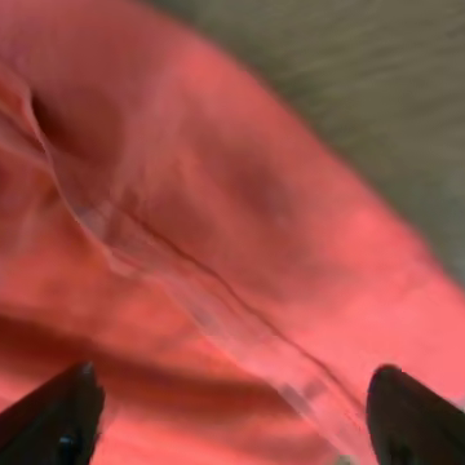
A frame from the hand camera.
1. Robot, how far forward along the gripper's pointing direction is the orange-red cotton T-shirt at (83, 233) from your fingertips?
0.098 metres
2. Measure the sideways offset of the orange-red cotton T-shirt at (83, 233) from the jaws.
0.068 metres to the left
